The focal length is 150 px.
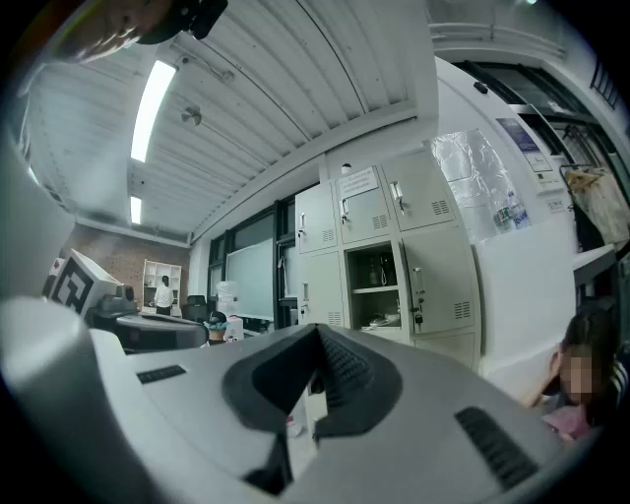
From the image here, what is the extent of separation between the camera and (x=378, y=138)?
1251 mm

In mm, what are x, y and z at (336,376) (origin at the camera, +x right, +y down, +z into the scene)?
(11, 75, 74)

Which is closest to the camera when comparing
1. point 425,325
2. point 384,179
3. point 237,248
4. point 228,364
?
point 228,364

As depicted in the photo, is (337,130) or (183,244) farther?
(183,244)

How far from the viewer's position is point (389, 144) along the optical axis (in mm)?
1180

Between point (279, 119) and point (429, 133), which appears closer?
point (429, 133)

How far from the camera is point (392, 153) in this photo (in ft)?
3.79

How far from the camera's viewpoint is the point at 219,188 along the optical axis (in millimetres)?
2217

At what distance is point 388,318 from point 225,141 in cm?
241.3

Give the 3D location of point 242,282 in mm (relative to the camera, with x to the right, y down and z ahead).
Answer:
(-1373, 554, 2501)

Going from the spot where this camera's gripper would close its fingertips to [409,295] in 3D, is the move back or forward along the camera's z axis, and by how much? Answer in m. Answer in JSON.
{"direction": "forward", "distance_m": 0.456}

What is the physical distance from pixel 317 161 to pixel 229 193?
1804 millimetres

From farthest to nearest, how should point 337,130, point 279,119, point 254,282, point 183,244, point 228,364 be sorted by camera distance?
point 183,244 → point 254,282 → point 337,130 → point 279,119 → point 228,364

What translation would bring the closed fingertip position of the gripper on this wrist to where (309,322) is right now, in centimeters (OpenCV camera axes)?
(-4.3, 34.9, 68.9)

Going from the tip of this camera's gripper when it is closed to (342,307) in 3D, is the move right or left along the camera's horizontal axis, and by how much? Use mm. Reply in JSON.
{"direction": "right", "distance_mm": 126}

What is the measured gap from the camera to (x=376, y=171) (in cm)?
74.0

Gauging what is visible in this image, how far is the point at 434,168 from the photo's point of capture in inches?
22.53

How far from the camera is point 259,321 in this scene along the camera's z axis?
220.8 centimetres

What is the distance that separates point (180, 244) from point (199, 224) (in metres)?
1.03

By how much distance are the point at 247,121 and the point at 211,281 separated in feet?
11.82

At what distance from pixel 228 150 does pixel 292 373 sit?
2337 mm

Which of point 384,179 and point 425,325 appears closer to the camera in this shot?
point 425,325

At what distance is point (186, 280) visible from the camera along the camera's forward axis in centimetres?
343.8

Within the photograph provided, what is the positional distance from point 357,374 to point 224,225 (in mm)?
3638

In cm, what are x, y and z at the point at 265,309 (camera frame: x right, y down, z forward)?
(-79.0, 86.6, 206.3)

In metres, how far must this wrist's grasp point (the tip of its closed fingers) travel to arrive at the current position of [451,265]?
0.67

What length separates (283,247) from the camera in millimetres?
2071
